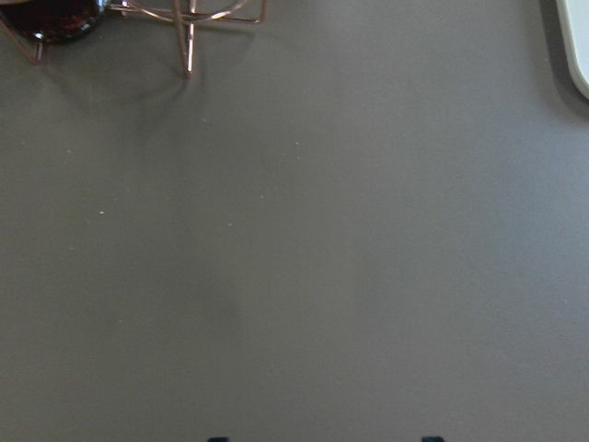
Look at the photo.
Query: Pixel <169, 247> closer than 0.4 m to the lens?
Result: yep
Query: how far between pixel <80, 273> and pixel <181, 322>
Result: 62 mm
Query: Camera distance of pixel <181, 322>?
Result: Estimated at 241 mm.
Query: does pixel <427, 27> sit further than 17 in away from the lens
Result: nope
